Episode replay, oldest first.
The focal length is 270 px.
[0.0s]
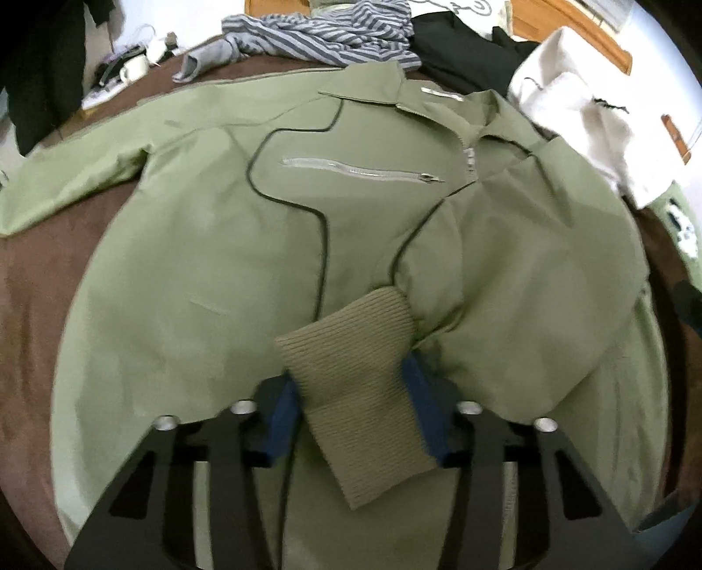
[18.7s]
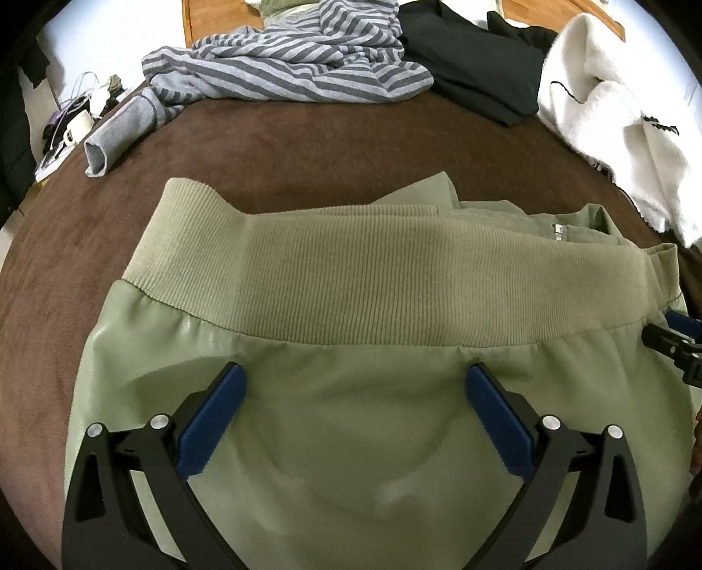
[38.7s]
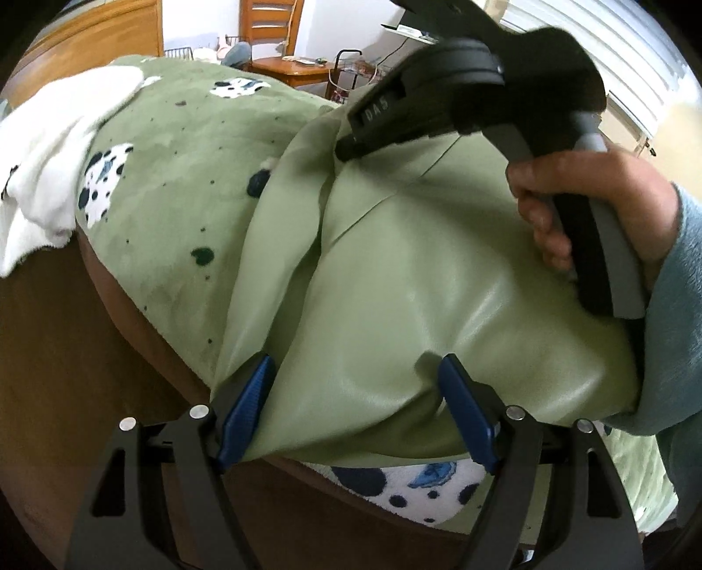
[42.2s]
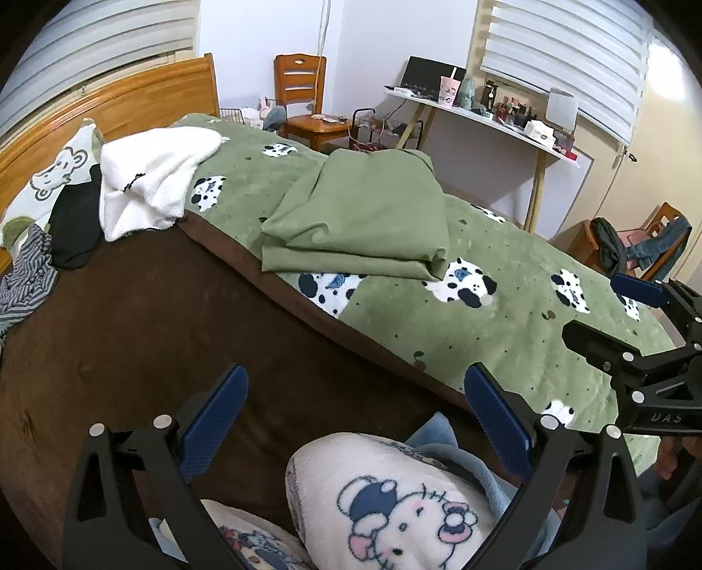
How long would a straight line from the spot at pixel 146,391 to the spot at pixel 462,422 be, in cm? approx. 48.7 cm
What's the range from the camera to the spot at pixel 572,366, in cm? approx. 27.4 cm
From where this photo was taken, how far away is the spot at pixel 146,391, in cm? approx. 31.4 cm
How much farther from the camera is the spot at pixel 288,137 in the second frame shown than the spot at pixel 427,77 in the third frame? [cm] 11.5 cm
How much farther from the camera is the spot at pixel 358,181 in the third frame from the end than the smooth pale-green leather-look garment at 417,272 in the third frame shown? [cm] 5.3 cm
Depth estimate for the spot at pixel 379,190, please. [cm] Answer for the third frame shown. approx. 14.2 cm
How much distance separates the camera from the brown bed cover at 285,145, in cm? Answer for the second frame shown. approx. 18.7 cm
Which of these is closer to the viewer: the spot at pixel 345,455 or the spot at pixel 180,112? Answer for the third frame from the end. the spot at pixel 345,455
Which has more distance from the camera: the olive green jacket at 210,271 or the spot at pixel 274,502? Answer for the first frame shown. the olive green jacket at 210,271
